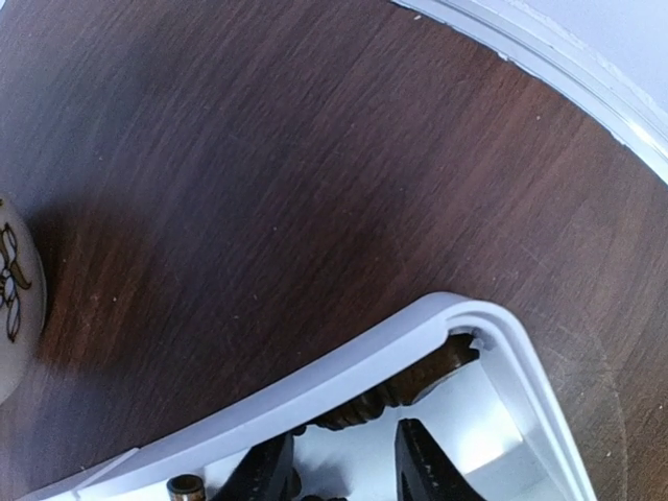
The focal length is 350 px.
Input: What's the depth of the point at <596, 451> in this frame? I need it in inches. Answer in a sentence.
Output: The point at <596, 451> appears at a camera distance of 3.6 in.
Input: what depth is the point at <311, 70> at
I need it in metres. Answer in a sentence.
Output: From the lens, the point at <311, 70> is about 0.114 m away.
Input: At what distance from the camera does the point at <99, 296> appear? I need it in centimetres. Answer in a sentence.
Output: In this image, the depth of the point at <99, 296> is roughly 12.0 cm.
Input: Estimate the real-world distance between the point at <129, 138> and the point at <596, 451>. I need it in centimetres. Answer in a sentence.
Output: Between the point at <129, 138> and the point at <596, 451>, the distance is 21.9 cm.
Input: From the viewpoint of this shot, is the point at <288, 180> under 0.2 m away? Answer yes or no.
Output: yes
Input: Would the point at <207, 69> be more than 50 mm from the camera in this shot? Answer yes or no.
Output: yes
